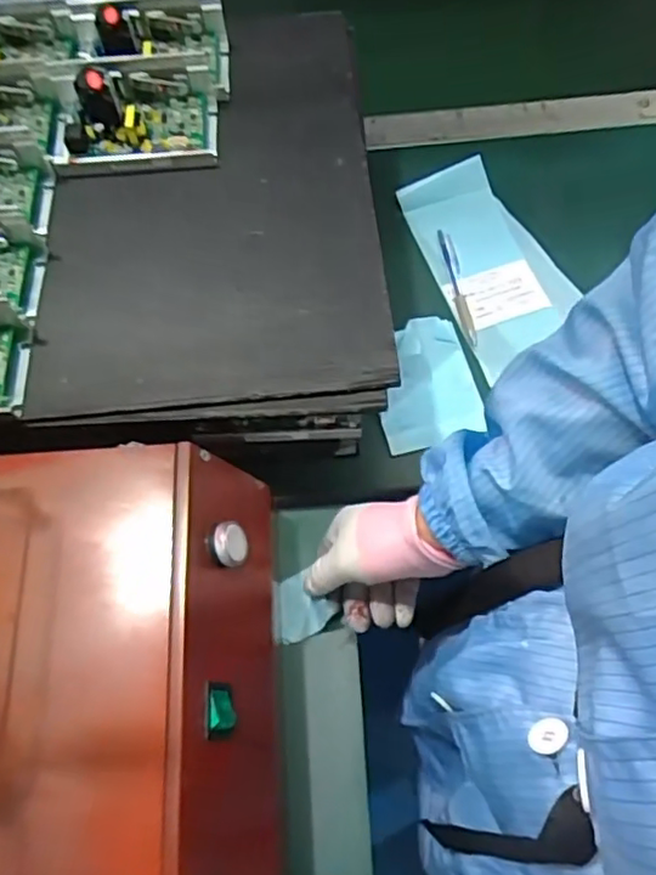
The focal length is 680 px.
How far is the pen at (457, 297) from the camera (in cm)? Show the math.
Edges: (443, 231), (472, 348)
Real size across the line of sight ~ 11.7 cm
Size in the image = sqrt((472 - 443)**2 + (348 - 231)**2) = 121 px
Distance from the camera = focal length * real size / size in the image = 680 * 11.7 / 121 = 65.8 cm
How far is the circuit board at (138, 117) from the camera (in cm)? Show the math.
Edges: (61, 112), (216, 104)
Real size across the line of sight ~ 12.7 cm
Size in the image = sqrt((216 - 61)**2 + (112 - 104)**2) = 155 px
Distance from the camera = focal length * real size / size in the image = 680 * 12.7 / 155 = 55.7 cm
